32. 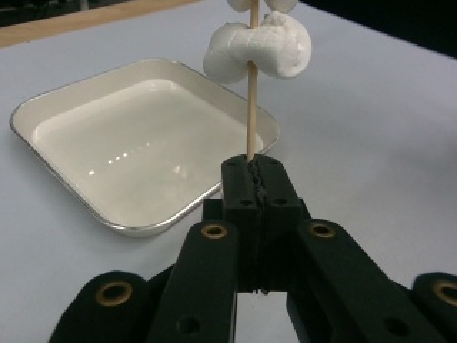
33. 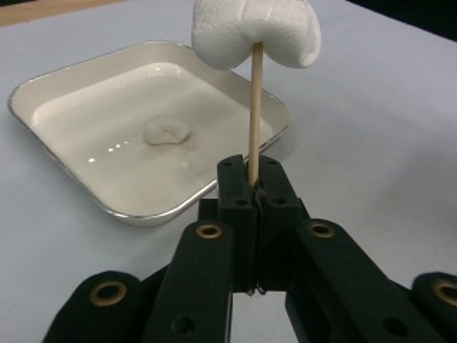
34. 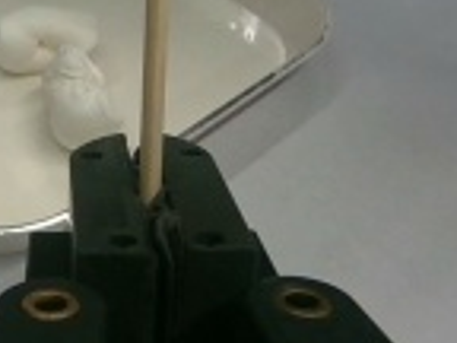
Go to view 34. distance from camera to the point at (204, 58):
8.8 in
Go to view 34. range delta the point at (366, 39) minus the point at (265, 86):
2.2 in
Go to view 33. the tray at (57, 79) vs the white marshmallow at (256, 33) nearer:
the white marshmallow
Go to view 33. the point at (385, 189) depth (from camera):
8.4 in
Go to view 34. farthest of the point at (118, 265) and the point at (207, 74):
the point at (207, 74)
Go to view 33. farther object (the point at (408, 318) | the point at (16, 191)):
the point at (16, 191)
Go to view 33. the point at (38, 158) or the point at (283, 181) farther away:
the point at (38, 158)
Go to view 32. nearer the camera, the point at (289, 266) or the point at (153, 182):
the point at (289, 266)
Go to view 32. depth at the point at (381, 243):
7.8 in
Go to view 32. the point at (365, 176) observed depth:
9.4 in
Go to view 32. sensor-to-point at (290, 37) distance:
4.1 in
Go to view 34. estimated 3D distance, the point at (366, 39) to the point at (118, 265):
7.6 in
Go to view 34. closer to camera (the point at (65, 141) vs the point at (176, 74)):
the point at (65, 141)
